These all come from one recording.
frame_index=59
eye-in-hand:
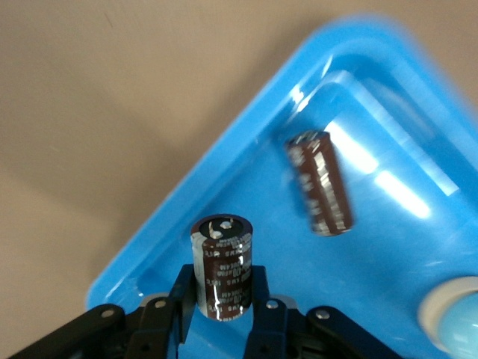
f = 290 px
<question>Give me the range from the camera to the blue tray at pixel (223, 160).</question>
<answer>16.2 cm.</answer>
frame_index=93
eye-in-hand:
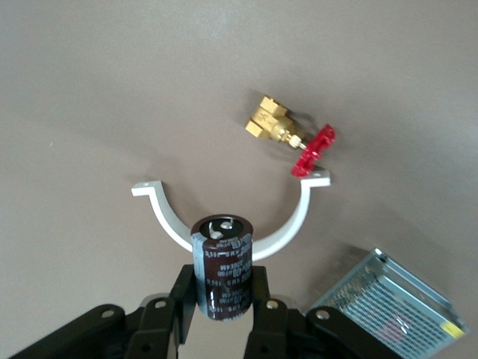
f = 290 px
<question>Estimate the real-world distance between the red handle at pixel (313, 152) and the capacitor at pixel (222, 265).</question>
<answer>13.5 cm.</answer>
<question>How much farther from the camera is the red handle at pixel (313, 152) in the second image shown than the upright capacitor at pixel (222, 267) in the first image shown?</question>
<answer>10.1 cm.</answer>
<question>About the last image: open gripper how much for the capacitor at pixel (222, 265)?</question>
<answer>2.8 cm.</answer>
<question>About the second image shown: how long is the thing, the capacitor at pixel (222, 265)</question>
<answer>5.2 cm.</answer>
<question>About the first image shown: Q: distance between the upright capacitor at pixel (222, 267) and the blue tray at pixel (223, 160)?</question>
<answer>5.9 cm.</answer>
